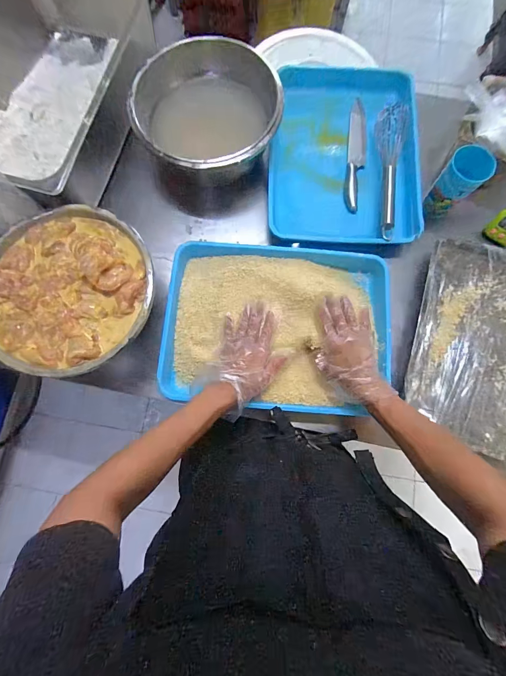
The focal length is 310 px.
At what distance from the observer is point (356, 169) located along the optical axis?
66.4 centimetres

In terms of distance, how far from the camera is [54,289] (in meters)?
0.51

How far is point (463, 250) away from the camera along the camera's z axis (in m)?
0.58

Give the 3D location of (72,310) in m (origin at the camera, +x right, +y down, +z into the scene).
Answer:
(-0.290, -0.045, 0.495)

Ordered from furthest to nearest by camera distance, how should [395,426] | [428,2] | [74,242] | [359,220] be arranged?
[428,2]
[359,220]
[74,242]
[395,426]

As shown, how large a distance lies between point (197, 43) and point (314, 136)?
0.28 m

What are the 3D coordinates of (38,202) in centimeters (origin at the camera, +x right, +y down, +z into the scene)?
(-40.1, -25.3, 57.6)

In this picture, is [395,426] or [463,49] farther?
[463,49]

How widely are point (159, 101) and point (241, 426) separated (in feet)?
2.12

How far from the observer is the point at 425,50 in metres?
1.85

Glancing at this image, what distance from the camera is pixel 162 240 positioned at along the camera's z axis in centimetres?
74.2

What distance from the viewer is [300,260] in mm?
617

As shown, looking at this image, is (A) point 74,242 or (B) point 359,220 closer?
(A) point 74,242

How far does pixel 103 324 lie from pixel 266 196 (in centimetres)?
40.0

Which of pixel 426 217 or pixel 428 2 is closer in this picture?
pixel 426 217

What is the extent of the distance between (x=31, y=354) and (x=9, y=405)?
0.94 m

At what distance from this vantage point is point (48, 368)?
468 mm

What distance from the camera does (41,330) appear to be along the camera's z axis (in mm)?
490

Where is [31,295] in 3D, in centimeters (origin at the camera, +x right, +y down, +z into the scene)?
(-35.2, -6.7, 49.1)

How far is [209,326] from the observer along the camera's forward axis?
57.4cm

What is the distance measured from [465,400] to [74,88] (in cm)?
105.5

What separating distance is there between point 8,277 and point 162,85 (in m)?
0.46

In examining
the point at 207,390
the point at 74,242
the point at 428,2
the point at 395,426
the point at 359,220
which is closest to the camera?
the point at 395,426
